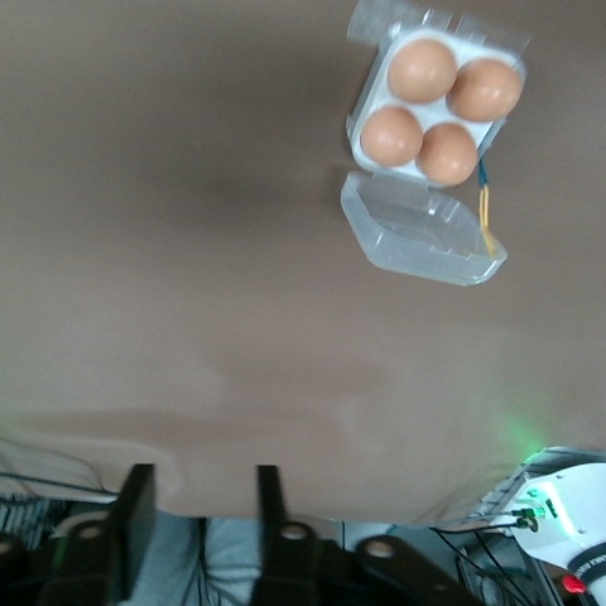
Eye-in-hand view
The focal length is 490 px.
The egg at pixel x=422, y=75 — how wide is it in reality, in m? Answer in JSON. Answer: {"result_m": 0.04}
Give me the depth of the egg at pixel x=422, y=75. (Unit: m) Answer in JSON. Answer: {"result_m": 0.31}
